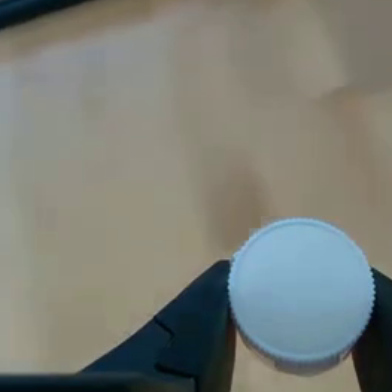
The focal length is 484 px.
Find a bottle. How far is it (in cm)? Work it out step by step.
Position in the image: (301, 295)
Edges: (242, 244), (357, 341)
Size in the image = √((357 - 242)² + (341 - 244)²) = 150 px
Physical size ≈ 2.7 cm
Distance from the camera = focal length · physical size / size in the image = 484 · 2.7 / 150 = 8.7 cm
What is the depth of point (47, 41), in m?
0.466
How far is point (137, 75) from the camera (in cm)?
43.2
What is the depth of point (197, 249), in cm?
35.8
